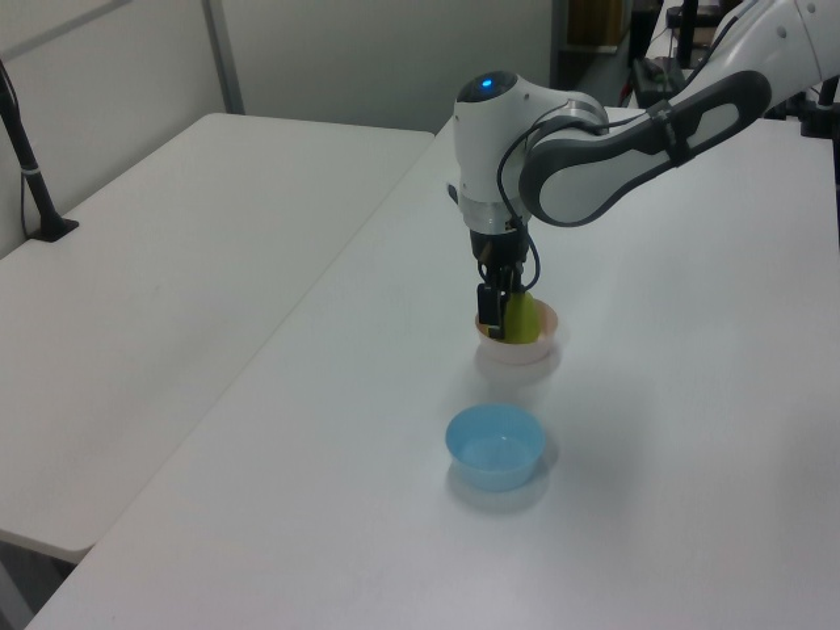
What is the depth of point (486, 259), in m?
1.004
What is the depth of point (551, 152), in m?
0.813
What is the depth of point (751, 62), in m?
0.764
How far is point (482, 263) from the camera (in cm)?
101.3
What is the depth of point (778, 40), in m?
0.763
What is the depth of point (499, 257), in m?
0.995
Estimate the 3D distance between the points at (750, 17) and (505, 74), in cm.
25.0
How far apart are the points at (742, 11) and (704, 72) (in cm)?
7.8
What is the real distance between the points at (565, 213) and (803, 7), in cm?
29.1
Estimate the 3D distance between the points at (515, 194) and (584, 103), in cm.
12.8
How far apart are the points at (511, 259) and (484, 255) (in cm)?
3.3
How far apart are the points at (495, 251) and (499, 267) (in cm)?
2.5
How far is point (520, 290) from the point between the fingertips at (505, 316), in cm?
4.7
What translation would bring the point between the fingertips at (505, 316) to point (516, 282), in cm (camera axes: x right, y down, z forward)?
1.6, -4.8, 1.1
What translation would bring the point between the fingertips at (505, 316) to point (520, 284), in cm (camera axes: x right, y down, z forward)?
2.1, -4.6, 1.0
